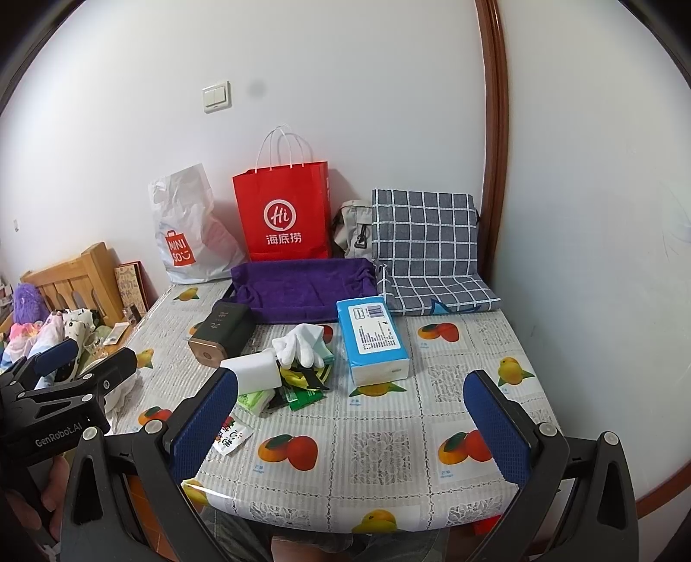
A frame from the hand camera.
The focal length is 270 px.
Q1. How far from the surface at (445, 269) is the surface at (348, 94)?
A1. approx. 53.7 cm

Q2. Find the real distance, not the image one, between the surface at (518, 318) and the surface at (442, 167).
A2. approx. 48.6 cm

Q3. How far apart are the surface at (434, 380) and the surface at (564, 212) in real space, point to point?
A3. approx. 45.9 cm

